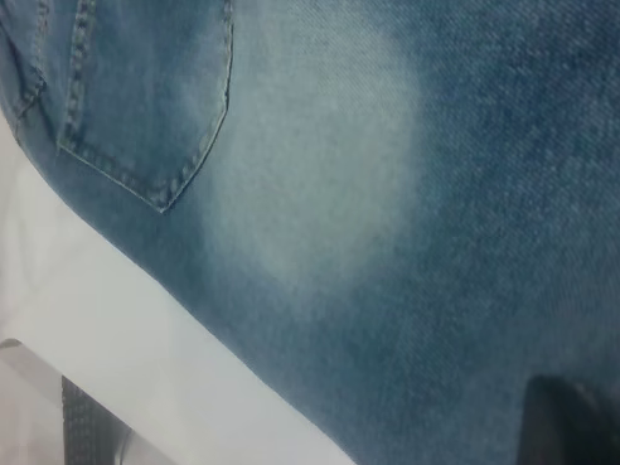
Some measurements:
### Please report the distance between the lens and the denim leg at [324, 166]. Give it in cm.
Around 25.8 cm.

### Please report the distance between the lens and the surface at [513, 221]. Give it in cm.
Around 21.1 cm.

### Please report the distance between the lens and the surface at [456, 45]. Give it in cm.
Around 22.0 cm.

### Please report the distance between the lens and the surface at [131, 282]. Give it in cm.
Around 36.7 cm.

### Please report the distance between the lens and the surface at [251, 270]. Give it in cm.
Around 28.6 cm.

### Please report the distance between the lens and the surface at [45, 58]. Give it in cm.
Around 40.4 cm.

